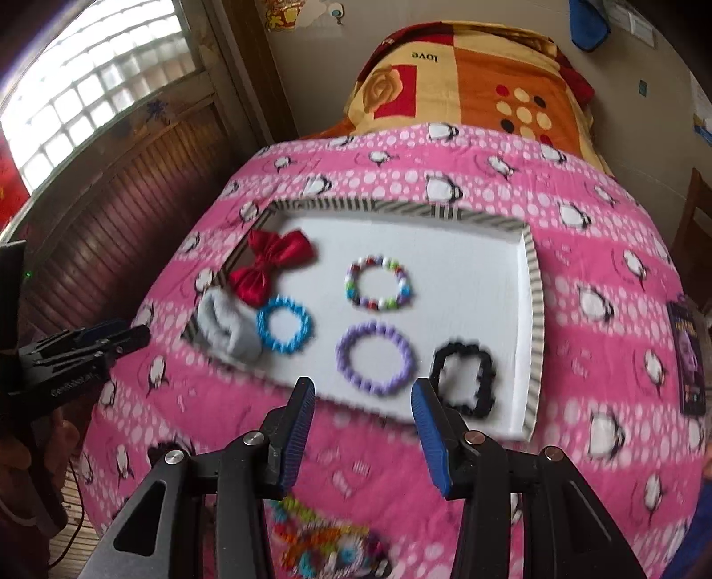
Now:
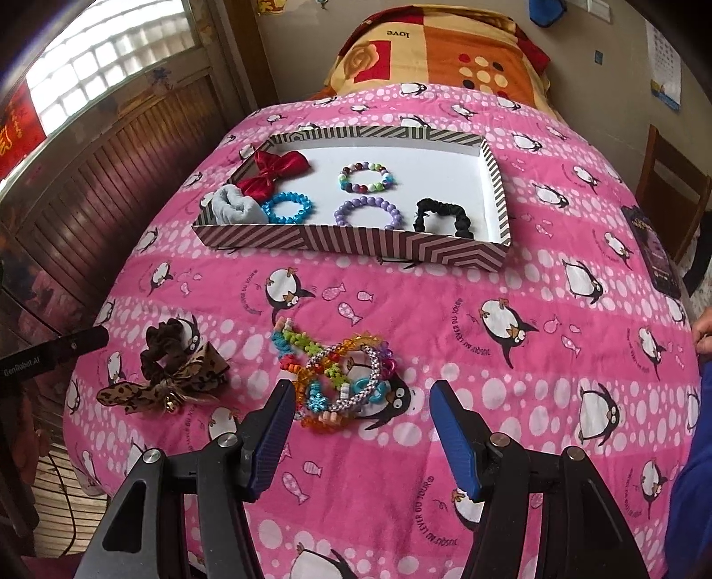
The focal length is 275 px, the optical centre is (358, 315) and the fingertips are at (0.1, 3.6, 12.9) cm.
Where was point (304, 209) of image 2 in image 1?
[301, 332]
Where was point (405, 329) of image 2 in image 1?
[396, 509]
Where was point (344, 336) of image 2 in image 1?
[336, 511]
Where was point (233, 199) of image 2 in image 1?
[220, 317]
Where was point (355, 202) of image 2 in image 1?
[361, 330]
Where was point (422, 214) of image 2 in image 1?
[440, 366]
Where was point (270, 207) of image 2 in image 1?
[265, 318]
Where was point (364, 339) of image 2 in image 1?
[353, 528]
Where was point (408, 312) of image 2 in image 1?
[402, 491]
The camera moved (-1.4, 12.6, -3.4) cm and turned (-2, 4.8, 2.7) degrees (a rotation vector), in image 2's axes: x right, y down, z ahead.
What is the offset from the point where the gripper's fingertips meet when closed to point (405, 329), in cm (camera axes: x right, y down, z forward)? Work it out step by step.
In image 1: (396, 509)
Lens distortion: too large to triangulate
Estimated depth ≈ 20.6 cm
Right of the camera = (x - centre x) × depth / focal length = (405 - 358) × 20.6 / 275 = 3.5 cm
Down from the camera = (y - centre y) × depth / focal length = (329 - 315) × 20.6 / 275 = 1.0 cm
From the fingertips = (right, down, depth) - fingertips = (3.5, 1.0, 20.6) - (0.1, 3.6, 12.9) = (3.4, -2.6, 7.7) cm
Is that point where the fingertips would close? no
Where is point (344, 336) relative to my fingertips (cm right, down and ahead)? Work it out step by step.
In image 1: (336, 511)
Lens distortion: too large to triangulate
Estimated depth ≈ 21.0 cm
Right of the camera = (x - centre x) × depth / focal length = (344 - 358) × 21.0 / 275 = -1.1 cm
Down from the camera = (y - centre y) × depth / focal length = (336 - 315) × 21.0 / 275 = 1.6 cm
From the fingertips = (right, down, depth) - fingertips = (-1.1, 1.6, 21.0) - (0.1, 3.6, 12.9) = (-1.2, -2.0, 8.1) cm
Is that point where the fingertips would close? no
